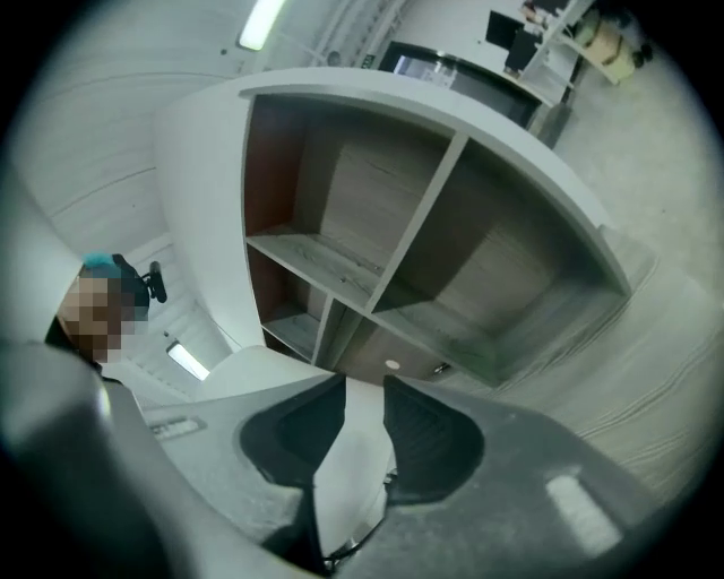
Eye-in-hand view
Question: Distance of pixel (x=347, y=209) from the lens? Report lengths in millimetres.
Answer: 320 mm

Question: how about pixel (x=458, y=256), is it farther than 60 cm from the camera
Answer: no

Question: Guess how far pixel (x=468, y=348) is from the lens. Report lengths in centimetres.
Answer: 28.0 cm

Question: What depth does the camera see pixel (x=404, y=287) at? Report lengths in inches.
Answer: 13.2 in

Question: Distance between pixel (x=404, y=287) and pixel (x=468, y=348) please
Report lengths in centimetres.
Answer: 17.1 cm

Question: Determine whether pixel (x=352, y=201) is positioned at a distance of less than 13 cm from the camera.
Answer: no

